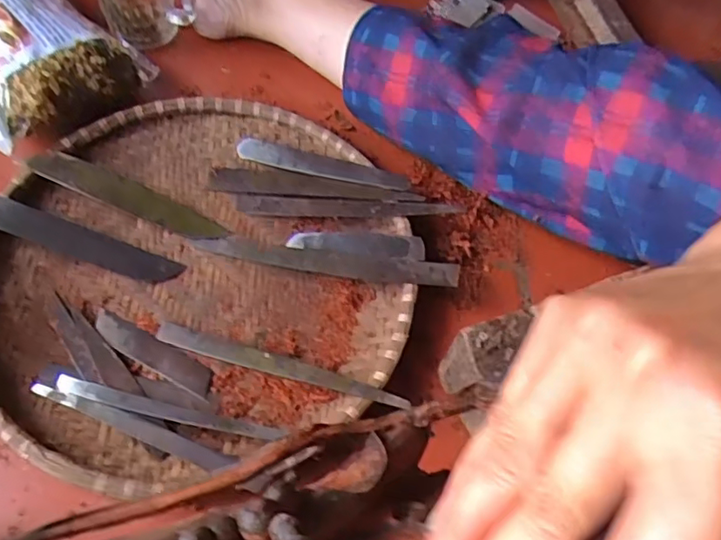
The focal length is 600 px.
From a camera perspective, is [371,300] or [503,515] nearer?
[503,515]

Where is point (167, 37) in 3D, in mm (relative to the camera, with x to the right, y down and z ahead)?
(-198, -238, 613)

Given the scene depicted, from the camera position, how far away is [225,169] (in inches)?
21.04

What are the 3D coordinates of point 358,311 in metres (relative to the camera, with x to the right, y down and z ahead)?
(-0.002, 0.033, 0.481)

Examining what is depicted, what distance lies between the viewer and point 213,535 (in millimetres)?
182

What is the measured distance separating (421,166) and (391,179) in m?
0.054

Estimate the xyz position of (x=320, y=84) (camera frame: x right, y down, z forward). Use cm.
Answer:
(-3.9, -18.4, 59.2)

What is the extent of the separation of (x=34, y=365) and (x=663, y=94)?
19.03 inches

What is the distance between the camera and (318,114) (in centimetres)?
59.0

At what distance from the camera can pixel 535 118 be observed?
1.455ft

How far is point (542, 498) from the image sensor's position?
160 millimetres

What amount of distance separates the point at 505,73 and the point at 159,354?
1.131 ft

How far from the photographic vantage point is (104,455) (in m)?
0.406

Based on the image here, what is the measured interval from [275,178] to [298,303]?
0.394ft

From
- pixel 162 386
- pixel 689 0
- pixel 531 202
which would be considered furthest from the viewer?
pixel 689 0

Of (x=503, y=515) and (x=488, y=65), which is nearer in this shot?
(x=503, y=515)

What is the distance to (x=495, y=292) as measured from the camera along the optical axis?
499 mm

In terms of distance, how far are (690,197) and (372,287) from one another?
23.3cm

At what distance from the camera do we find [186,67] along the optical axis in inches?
23.85

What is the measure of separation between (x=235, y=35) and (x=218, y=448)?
0.417 meters

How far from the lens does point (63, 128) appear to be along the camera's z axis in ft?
1.743

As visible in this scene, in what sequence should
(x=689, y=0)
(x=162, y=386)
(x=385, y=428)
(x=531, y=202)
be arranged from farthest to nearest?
(x=689, y=0) → (x=531, y=202) → (x=162, y=386) → (x=385, y=428)

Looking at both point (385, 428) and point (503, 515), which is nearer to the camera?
point (503, 515)
